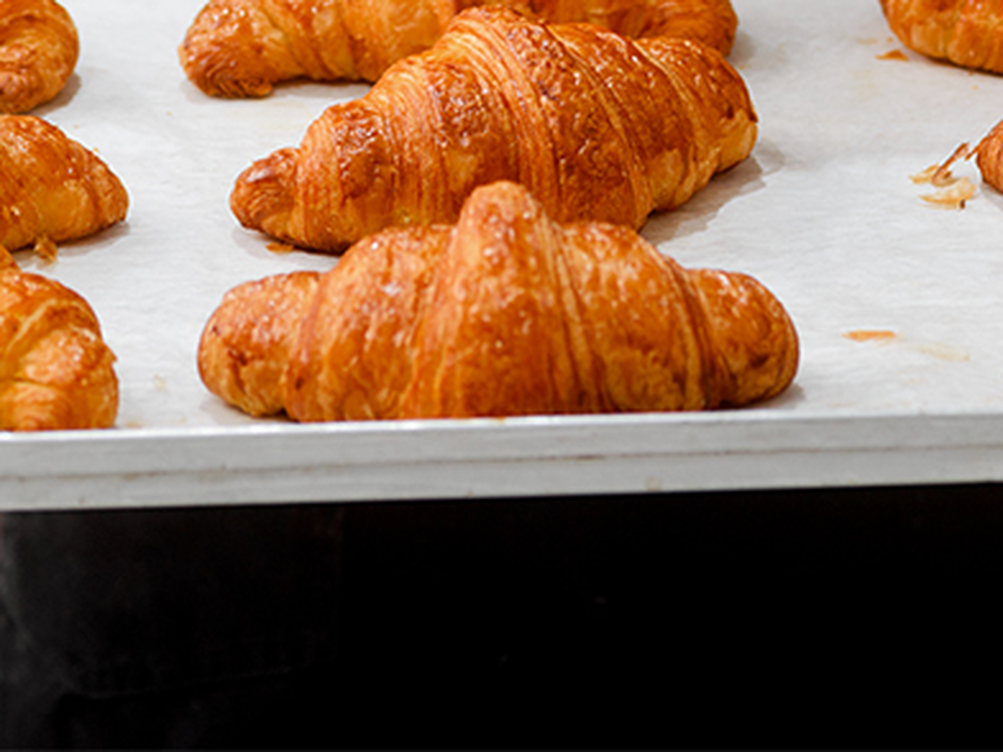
What size is the baked croissant @ (500,326) along its longest edge? -> About 0.135 m.
What's the range from the camera to the baked croissant @ (500,326)? -> About 0.645 m.
